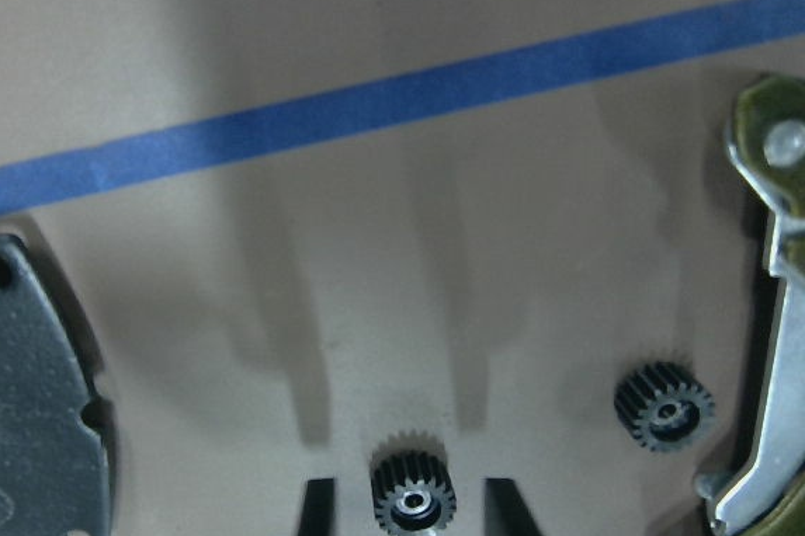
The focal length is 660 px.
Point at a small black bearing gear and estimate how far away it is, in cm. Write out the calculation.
Location: (662, 407)
Opposite edges: (633, 437), (692, 377)
Apparent size = sqrt((692 - 633)^2 + (437 - 377)^2) = 84 px
Physical size: about 2.3 cm
Distance from the camera = focal length * physical size / apparent size = 660 * 2.3 / 84 = 18.1 cm
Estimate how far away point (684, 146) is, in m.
0.155
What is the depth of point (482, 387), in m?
0.182
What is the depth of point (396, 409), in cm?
18.2
